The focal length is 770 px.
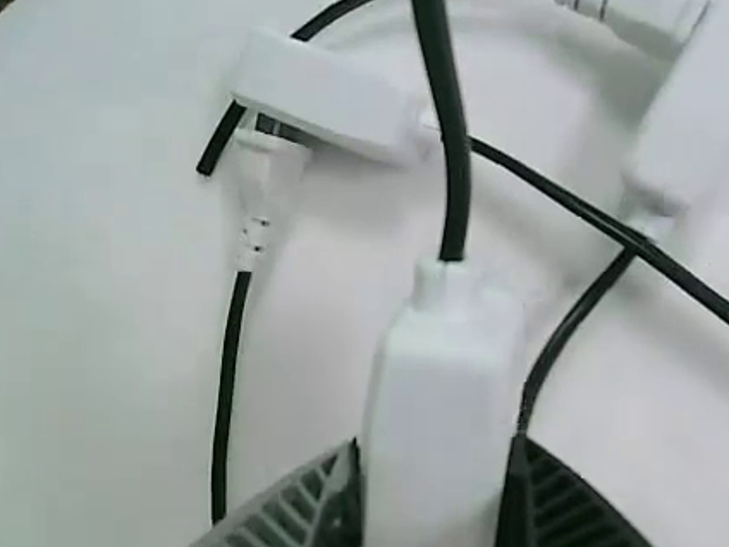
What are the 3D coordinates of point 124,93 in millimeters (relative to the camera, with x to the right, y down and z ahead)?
(-81, -60, 275)

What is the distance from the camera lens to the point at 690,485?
0.644 feet

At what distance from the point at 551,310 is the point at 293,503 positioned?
0.125m

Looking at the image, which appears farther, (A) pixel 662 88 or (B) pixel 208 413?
(B) pixel 208 413

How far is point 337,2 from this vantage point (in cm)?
24.7

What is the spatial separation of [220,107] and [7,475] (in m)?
0.144

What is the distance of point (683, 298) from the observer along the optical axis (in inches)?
8.05

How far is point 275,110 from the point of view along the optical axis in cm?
23.1

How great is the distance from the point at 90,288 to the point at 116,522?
7.8cm

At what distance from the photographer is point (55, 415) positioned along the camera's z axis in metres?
0.266

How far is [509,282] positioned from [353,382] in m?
0.055

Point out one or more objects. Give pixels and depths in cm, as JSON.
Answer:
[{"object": "white outlet socket", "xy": [434, 379], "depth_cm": 11.8}, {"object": "white table", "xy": [23, 344], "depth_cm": 27.4}, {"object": "loose plug", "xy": [270, 172], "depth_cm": 24.5}]

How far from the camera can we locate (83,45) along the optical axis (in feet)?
0.931

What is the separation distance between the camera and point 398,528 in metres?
0.119

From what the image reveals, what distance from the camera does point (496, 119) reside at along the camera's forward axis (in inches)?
9.10

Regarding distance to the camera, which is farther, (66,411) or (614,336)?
(66,411)

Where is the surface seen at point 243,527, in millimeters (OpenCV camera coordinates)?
(-16, 34, 103)
